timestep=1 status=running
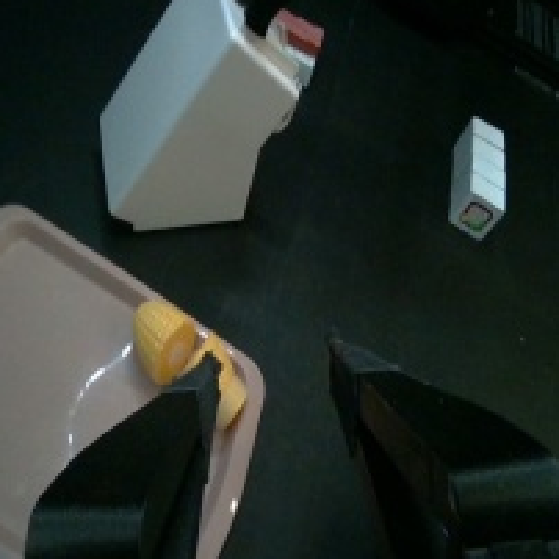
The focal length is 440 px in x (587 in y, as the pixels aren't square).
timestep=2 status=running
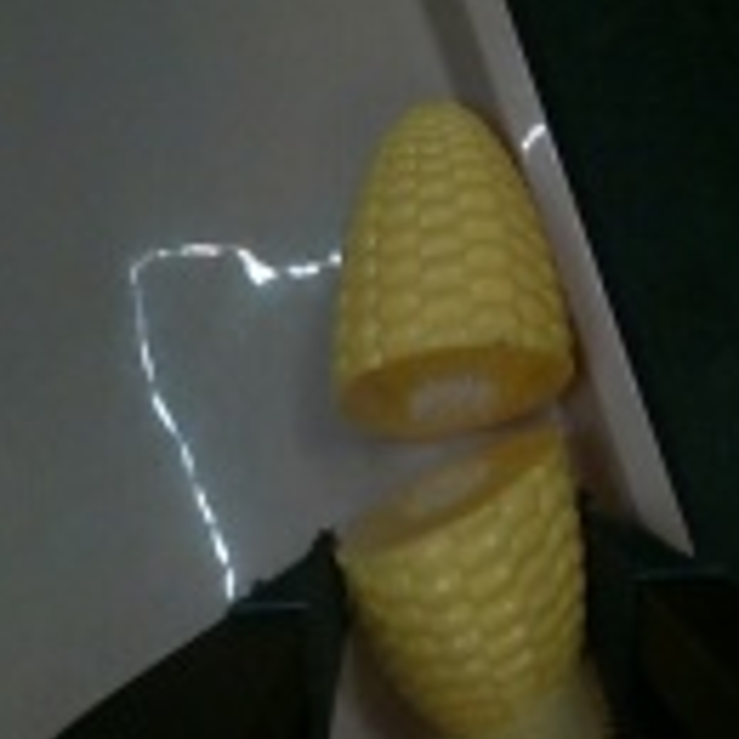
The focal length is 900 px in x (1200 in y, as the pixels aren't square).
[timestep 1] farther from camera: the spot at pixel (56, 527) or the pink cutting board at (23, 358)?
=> the pink cutting board at (23, 358)
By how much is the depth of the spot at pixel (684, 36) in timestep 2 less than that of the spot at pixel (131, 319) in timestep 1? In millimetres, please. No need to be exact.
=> 126 mm
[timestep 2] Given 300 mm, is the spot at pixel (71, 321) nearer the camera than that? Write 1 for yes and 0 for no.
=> 1
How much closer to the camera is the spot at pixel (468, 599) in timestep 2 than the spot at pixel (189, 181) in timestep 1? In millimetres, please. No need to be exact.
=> 174 mm
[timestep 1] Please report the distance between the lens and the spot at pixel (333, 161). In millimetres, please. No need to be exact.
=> about 391 mm
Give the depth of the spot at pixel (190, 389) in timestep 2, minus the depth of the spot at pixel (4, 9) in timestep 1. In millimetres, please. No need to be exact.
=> -179 mm
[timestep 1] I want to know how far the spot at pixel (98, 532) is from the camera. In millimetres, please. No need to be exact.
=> about 68 mm
